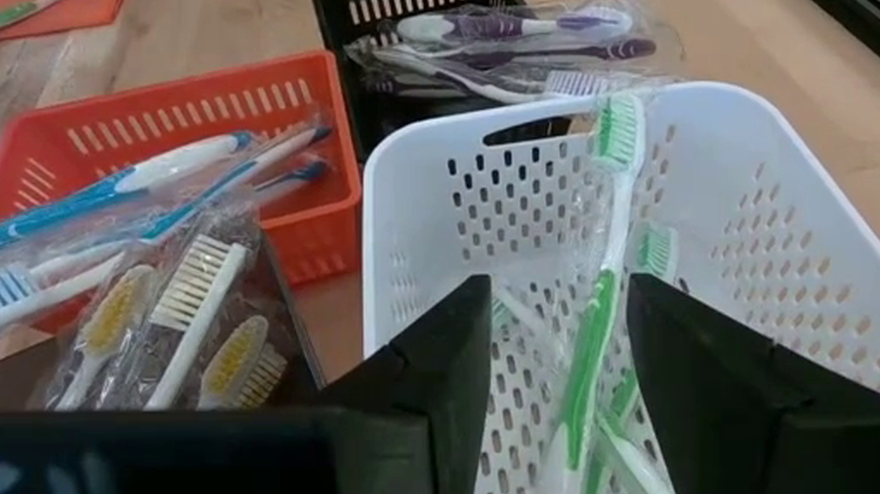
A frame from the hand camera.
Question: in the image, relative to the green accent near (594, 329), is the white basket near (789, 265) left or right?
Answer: right

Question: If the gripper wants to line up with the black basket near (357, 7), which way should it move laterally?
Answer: left

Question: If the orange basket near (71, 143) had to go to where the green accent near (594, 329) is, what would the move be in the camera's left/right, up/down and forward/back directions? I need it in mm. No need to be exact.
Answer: right 242 millimeters / down 69 millimeters / back 97 millimeters

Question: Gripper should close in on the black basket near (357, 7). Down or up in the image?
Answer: up

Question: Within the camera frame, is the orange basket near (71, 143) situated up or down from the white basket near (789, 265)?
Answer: up

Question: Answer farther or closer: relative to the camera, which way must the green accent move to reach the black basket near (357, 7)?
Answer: farther

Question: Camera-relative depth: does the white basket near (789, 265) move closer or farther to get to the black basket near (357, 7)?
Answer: farther

